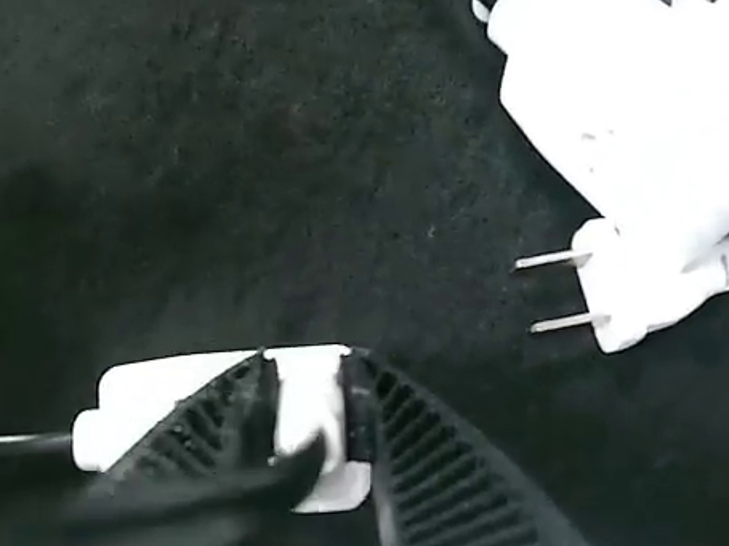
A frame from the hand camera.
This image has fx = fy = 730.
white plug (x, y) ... <306, 410>
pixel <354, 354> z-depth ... 0.13 meters
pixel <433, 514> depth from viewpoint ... 0.09 meters
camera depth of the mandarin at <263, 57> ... not in the image
